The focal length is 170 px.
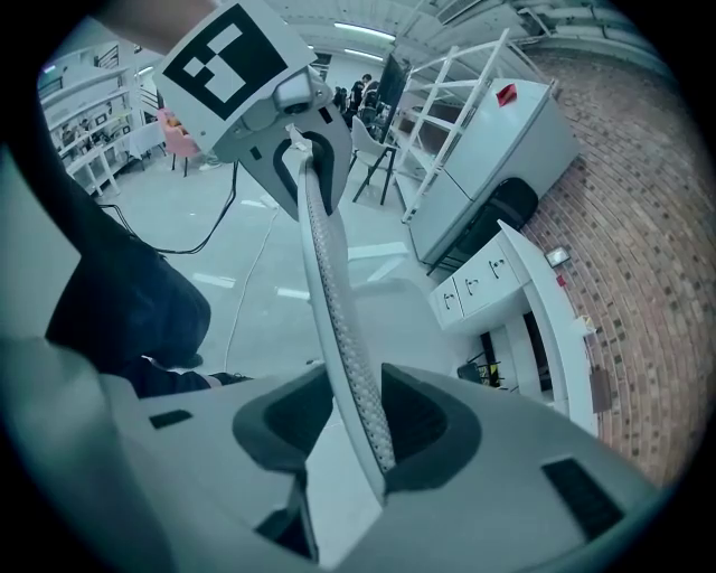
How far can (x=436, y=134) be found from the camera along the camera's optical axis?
1911 millimetres

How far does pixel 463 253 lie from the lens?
1.150 m

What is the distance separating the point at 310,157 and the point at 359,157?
1.704 metres

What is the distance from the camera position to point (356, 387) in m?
0.077

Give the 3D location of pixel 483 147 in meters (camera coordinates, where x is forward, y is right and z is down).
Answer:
(0.710, 0.774, -0.837)

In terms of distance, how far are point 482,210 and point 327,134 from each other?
1174 millimetres

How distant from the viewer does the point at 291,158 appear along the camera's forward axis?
192.0 centimetres

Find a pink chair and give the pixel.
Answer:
(178, 146)

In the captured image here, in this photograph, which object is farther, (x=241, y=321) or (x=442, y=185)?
(x=442, y=185)

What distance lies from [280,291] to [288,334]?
0.851 feet

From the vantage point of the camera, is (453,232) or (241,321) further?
(453,232)

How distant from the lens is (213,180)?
1.291m

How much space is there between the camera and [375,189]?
1915mm

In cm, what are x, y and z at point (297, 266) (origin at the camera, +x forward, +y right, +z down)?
(105.2, -38.8, -11.1)

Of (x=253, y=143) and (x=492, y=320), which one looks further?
(x=492, y=320)

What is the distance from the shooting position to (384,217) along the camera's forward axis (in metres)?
1.639

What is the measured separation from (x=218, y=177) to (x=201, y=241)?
101.7cm

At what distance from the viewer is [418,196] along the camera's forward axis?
4.668 ft
